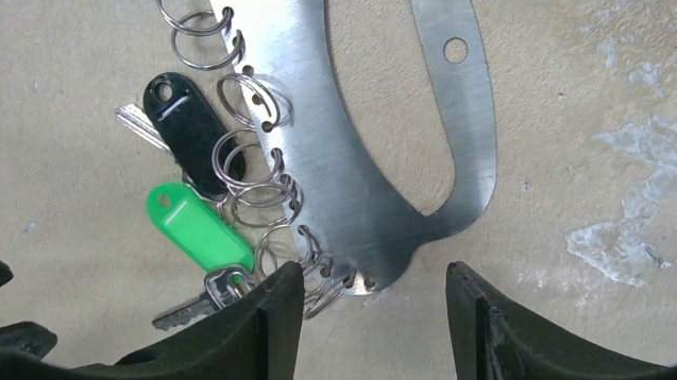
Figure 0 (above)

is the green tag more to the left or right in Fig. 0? left
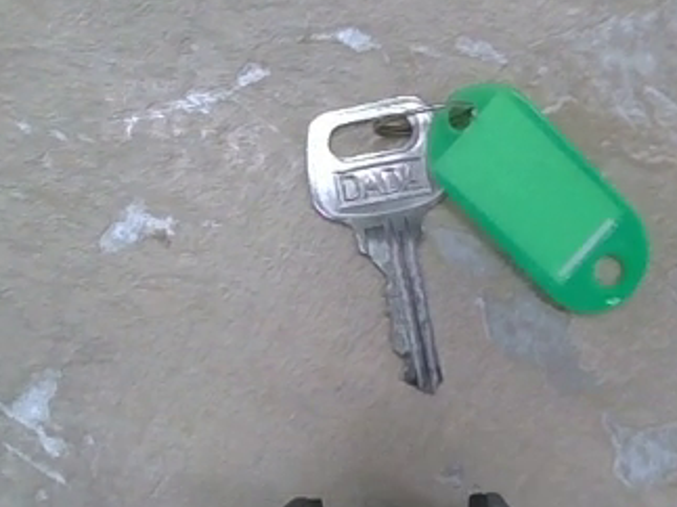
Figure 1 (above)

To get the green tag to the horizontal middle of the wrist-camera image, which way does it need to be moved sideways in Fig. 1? left
